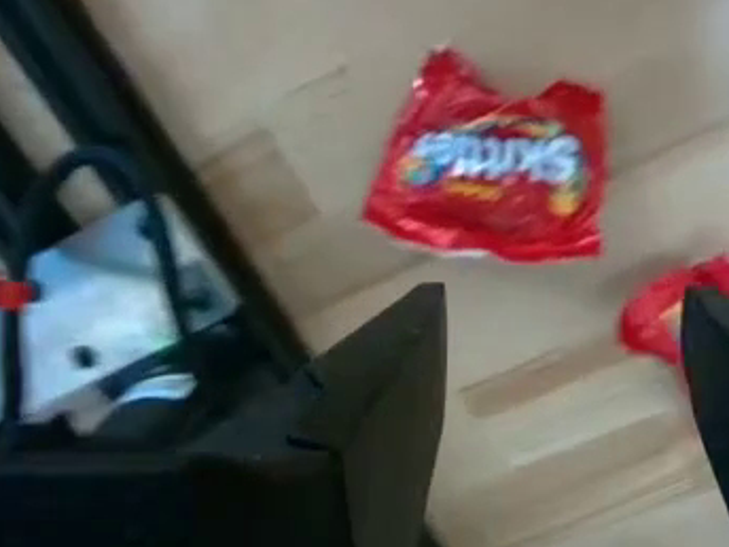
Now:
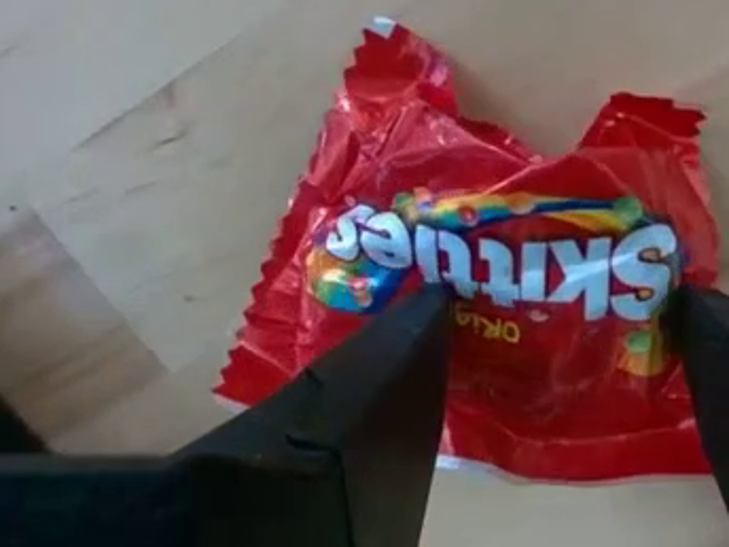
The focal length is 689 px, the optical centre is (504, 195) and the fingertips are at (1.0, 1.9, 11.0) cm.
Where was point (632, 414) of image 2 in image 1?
[554, 233]
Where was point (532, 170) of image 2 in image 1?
[512, 109]
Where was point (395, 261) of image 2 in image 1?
[445, 157]
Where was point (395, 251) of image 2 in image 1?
[445, 151]
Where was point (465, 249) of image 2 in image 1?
[477, 146]
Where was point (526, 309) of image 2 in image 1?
[503, 176]
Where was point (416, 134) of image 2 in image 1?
[456, 95]
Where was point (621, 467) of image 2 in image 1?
[548, 257]
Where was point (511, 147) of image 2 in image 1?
[502, 99]
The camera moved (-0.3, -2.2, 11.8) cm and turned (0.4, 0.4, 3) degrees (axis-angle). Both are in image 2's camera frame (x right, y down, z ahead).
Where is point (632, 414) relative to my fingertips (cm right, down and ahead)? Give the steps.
In image 1: (554, 233)
Lens distortion: small
Corrected for the turn = (554, 233) rotated by (-0.4, -0.4, -3) degrees = (551, 235)
Shift in y = 235 - 414 = -179 px
Pixels from centre = 235 - 195 = 40 px
Depth = (focal length × move down - pixels from centre × move ahead) / shift = (689 × (-2.2) - 40 × 11.8) / (-179) = (-1515.8 - 472) / (-179) = -1987.8 / (-179) = 11.1 cm
Right of the camera = (x - centre x) × depth / focal length = (632 - 504) × 11.1 / 689 = 2.1 cm
Down from the camera = (y - centre y) × depth / focal length = (414 - 195) × 11.1 / 689 = 3.5 cm
Offset = (right, down, depth) - fingertips = (2.1, 3.5, 11.1) - (1.0, 1.9, 11.0) = (1.1, 1.6, 0.1) cm
Between the fingers? maybe
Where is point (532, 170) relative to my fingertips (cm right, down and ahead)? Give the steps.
In image 1: (512, 109)
Lens distortion: small
Corrected for the turn = (512, 109) rotated by (-0.4, -0.4, -3) degrees = (503, 114)
Shift in y = 114 - 170 = -56 px
Pixels from centre = 114 - 195 = -81 px
Depth = (focal length × move down - pixels from centre × move ahead) / shift = (689 × (-2.2) - (-81) × 11.8) / (-56) = (-1515.8 - (-955.8)) / (-56) = -560 / (-56) = 10.0 cm
Right of the camera = (x - centre x) × depth / focal length = (532 - 504) × 10.0 / 689 = 0.4 cm
Down from the camera = (y - centre y) × depth / focal length = (170 - 195) × 10.0 / 689 = -0.4 cm
Offset = (right, down, depth) - fingertips = (0.4, -0.4, 10.0) - (1.0, 1.9, 11.0) = (-0.6, -2.3, -1.0) cm
Between the fingers? no
